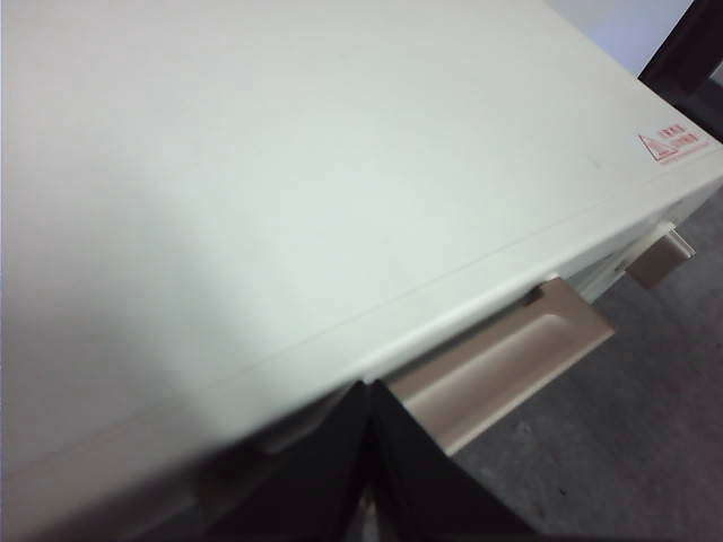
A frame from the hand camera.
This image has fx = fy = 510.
Comparing the handle at (x=508, y=361) with the red warning label at (x=673, y=141), the object at greater depth is the red warning label.
Measured from the camera, the surface at (x=654, y=352) is 44.8 cm away.
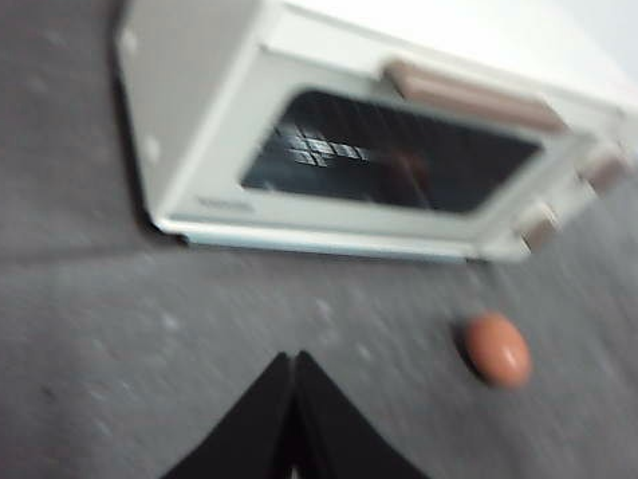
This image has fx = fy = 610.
Comparing the dark grey table at (x=16, y=344) with the surface at (x=173, y=204), the object at greater depth is the surface at (x=173, y=204).
Measured from the camera, the surface at (x=370, y=341) is 46.1 cm away.
